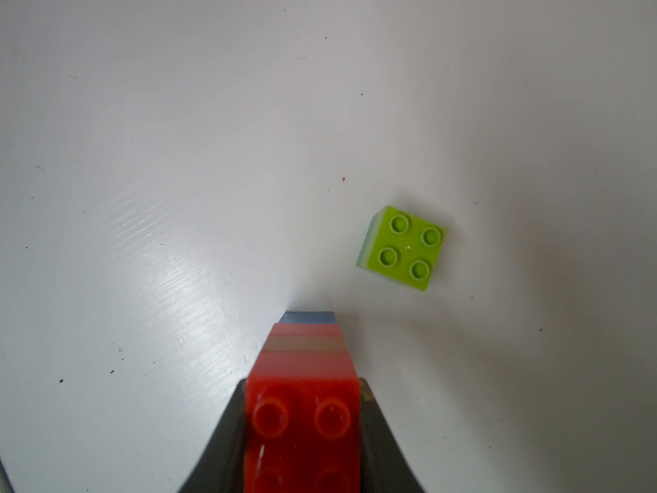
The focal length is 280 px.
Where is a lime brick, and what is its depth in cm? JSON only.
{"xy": [402, 247], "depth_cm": 13.9}
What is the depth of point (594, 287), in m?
0.169
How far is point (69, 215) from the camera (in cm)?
18.2
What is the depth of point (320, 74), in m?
0.182
